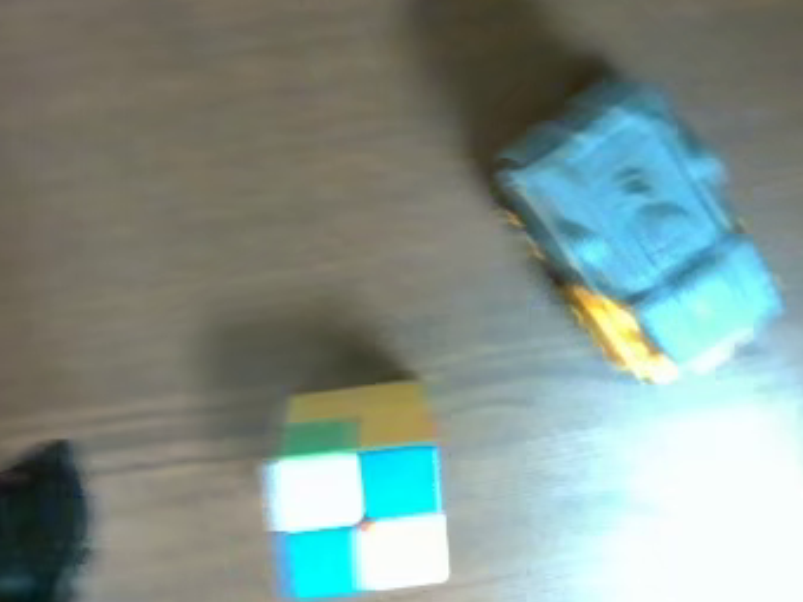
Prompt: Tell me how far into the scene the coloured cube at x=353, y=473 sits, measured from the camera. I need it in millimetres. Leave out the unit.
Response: 237

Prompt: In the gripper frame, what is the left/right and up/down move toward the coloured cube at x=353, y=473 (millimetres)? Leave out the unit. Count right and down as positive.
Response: [-29, 104]

